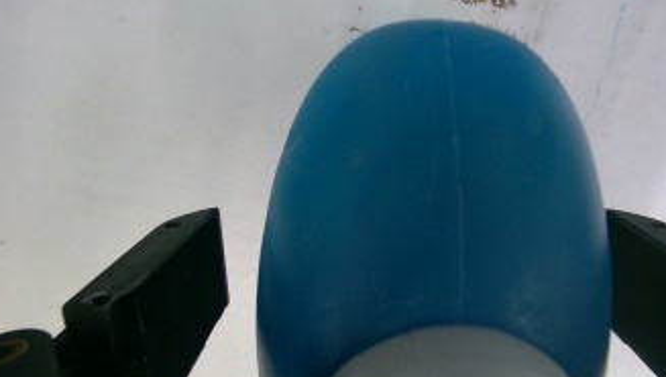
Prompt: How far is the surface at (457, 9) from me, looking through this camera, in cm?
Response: 19.7 cm.

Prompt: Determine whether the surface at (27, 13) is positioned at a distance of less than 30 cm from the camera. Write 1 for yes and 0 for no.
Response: 1

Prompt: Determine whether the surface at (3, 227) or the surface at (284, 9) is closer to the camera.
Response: The surface at (284, 9).

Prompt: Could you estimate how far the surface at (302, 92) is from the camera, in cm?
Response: 21.3 cm.

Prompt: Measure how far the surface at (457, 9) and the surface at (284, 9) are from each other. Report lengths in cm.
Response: 7.8 cm.

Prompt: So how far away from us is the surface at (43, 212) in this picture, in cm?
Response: 24.0 cm.

